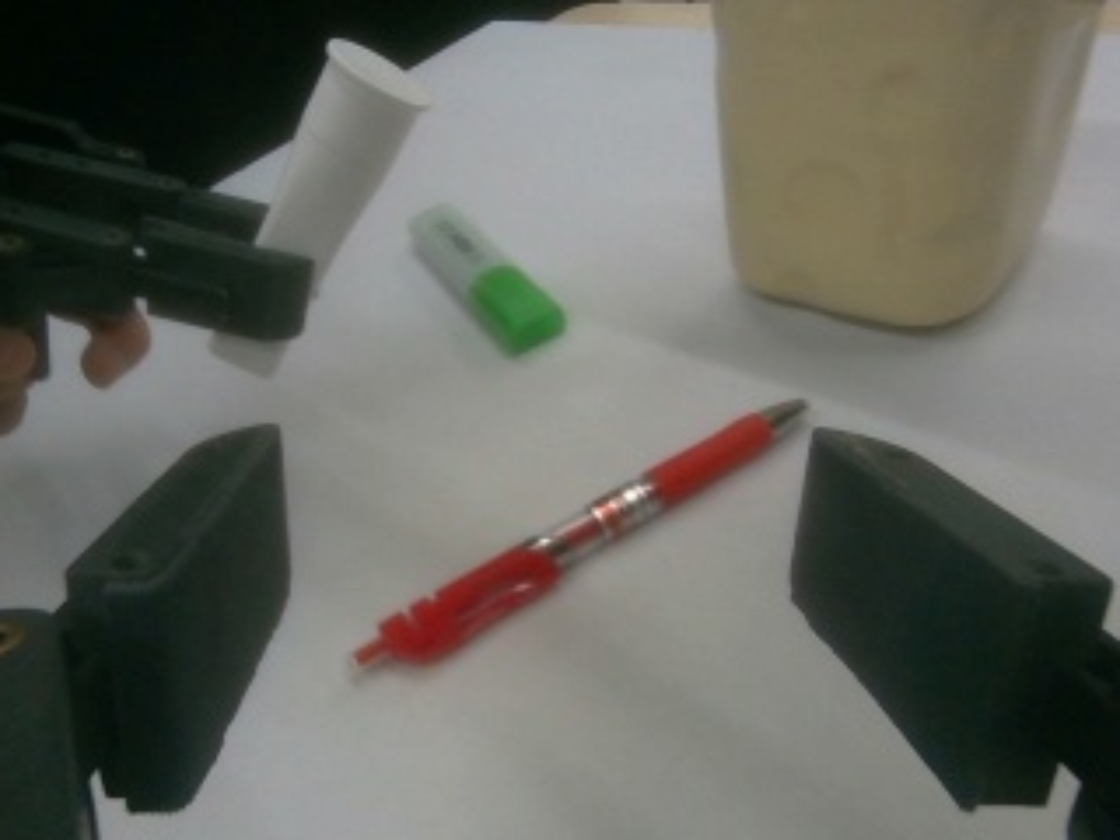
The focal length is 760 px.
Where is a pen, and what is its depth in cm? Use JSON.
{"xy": [449, 617], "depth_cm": 20.0}
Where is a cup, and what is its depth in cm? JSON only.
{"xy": [897, 99], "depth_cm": 19.1}
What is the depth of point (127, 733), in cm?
6.8
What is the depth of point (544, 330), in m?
0.286
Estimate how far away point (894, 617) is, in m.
0.081
